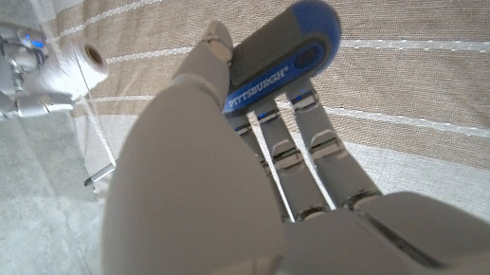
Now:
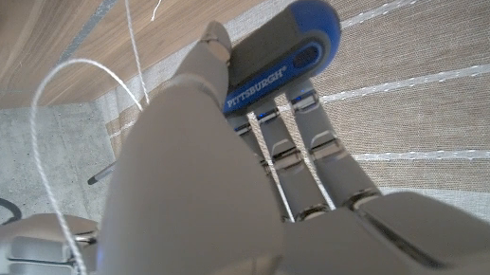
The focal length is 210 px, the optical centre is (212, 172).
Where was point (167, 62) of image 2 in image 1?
out of view
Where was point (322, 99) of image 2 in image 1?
hidden
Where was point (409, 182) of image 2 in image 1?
hidden
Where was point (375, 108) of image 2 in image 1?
hidden
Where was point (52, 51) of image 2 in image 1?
out of view
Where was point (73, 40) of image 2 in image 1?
out of view
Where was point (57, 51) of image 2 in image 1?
out of view
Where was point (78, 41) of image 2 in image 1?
out of view
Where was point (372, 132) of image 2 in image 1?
hidden
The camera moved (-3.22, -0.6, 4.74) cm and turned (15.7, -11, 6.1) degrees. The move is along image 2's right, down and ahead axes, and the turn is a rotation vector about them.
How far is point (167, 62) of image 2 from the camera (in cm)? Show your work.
Match in image 1: out of view, so can't triangulate
Depth by eye ≈ 59.8 cm
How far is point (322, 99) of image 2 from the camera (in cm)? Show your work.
Match in image 1: hidden, so can't triangulate
Depth by eye ≈ 39.7 cm
